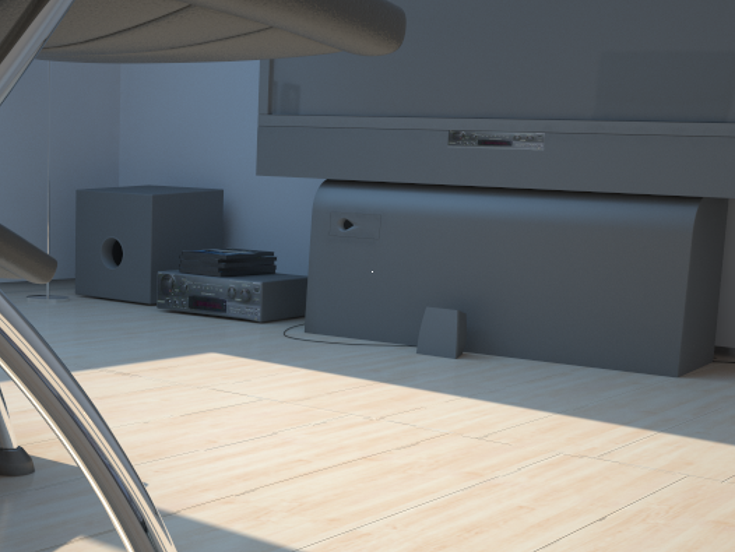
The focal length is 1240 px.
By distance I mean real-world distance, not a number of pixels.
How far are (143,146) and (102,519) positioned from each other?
139 inches

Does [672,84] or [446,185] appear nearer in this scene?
[672,84]

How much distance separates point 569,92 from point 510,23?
28cm

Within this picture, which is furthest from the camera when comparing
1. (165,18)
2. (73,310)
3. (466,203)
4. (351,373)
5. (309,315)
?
(73,310)

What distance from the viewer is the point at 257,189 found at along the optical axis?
190 inches

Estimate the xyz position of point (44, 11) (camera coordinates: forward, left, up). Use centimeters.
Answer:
(86, 22, 18)

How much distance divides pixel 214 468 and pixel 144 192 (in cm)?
264

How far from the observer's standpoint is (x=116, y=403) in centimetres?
267

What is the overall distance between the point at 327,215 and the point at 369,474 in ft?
6.22

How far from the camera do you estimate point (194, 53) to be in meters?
1.31

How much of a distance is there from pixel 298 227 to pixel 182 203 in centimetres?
44

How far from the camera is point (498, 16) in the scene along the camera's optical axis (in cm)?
370

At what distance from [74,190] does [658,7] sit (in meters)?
2.55

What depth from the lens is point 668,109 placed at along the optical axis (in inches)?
137

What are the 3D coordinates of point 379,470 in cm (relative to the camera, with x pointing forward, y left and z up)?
(218, -2, -34)

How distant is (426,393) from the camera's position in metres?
2.99

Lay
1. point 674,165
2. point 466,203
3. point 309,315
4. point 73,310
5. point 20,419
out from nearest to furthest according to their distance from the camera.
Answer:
point 20,419 < point 674,165 < point 466,203 < point 309,315 < point 73,310

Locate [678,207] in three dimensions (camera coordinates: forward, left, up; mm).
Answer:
(3456, -851, 185)

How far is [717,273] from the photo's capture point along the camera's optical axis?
3.71 metres

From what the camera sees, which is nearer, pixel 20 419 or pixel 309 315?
pixel 20 419

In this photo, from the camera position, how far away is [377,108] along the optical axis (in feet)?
12.8

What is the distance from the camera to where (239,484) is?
6.67 ft

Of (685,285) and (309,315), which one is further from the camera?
(309,315)
